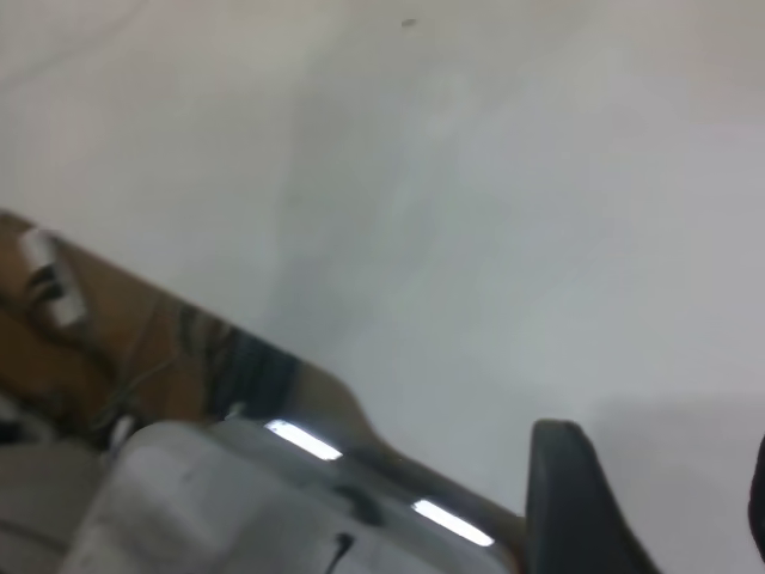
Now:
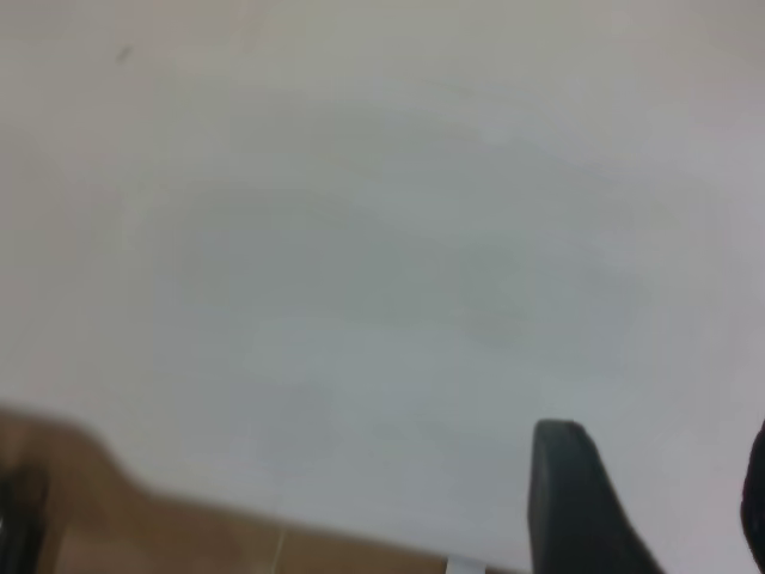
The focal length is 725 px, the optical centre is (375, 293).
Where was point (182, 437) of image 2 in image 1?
[407, 427]
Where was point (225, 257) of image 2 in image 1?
[460, 265]
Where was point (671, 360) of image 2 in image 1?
out of view
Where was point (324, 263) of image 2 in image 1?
[554, 284]
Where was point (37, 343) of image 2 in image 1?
[298, 321]
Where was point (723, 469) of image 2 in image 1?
out of view
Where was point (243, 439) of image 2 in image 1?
[458, 440]
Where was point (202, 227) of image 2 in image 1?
[443, 231]
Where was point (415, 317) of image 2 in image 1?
[639, 355]
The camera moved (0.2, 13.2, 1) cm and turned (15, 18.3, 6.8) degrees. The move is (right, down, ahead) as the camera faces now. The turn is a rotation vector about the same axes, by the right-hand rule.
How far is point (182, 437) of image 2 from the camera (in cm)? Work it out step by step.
Match in image 1: (407, 427)
Lens distortion: small
With the camera's turn undone = (407, 427) rotated by (-15, -18.3, -6.8) degrees = (192, 658)
Parallax in y = 658 − 437 = 221 px
Pixels from centre = 658 − 293 = 365 px
Depth = (focal length × move down − pixels from centre × move ahead) / parallax = (725 × 13.2 − 365 × 1) / 221 = (9570 − 365) / 221 = 9205 / 221 = 41.7 cm
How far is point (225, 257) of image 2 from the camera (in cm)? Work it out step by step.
Match in image 1: (460, 265)
Lens distortion: small
With the camera's turn undone = (460, 265) rotated by (-15, -18.3, -6.8) degrees = (232, 464)
Parallax in y = 464 − 257 = 207 px
Pixels from centre = 464 − 293 = 171 px
Depth = (focal length × move down − pixels from centre × move ahead) / parallax = (725 × 13.2 − 171 × 1) / 207 = (9570 − 171) / 207 = 9399 / 207 = 45.4 cm
